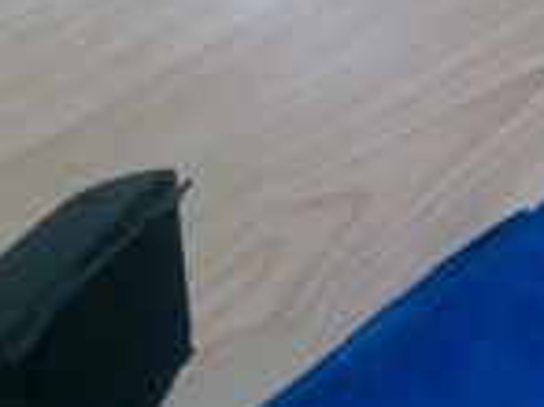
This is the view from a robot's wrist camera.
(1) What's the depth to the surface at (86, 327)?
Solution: about 78 millimeters
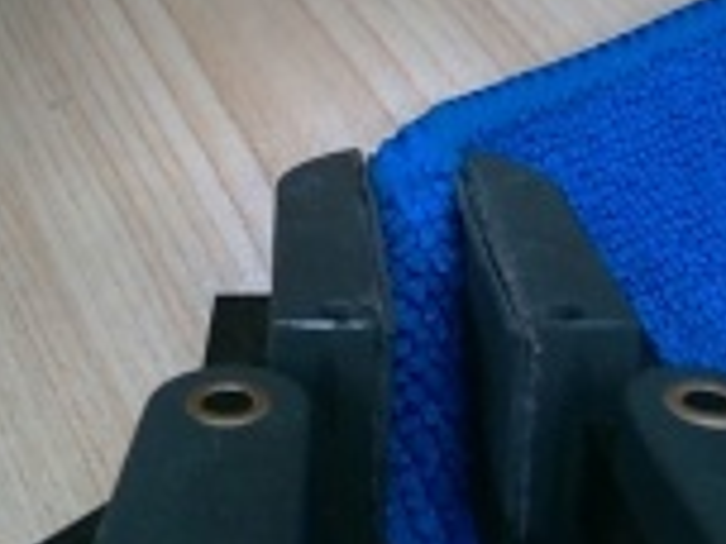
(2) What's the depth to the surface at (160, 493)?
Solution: about 62 millimeters
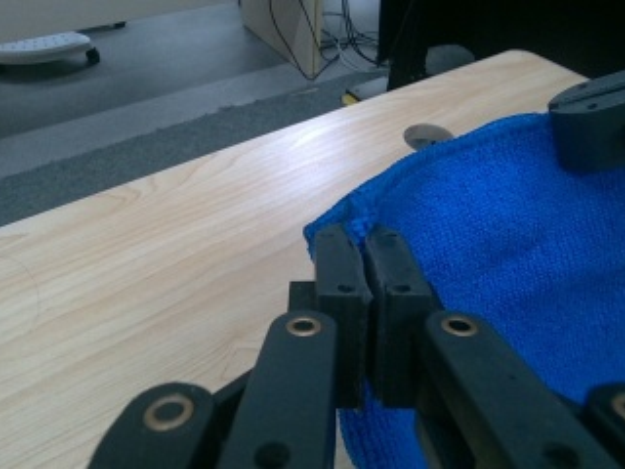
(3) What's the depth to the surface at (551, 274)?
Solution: about 135 millimeters
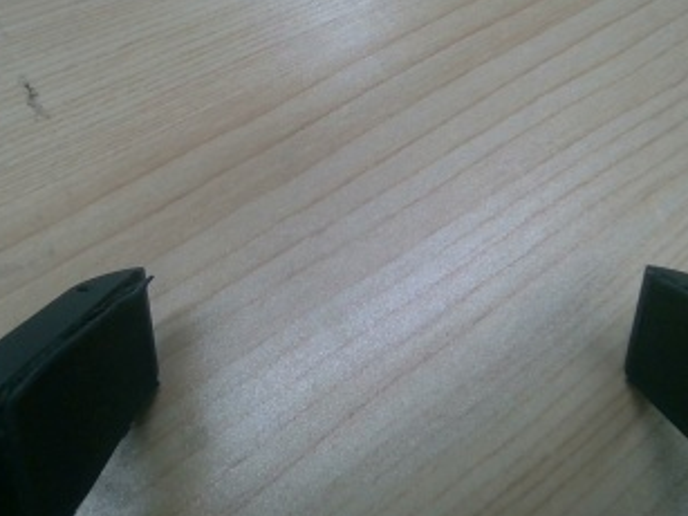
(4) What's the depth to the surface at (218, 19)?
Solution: about 142 millimeters
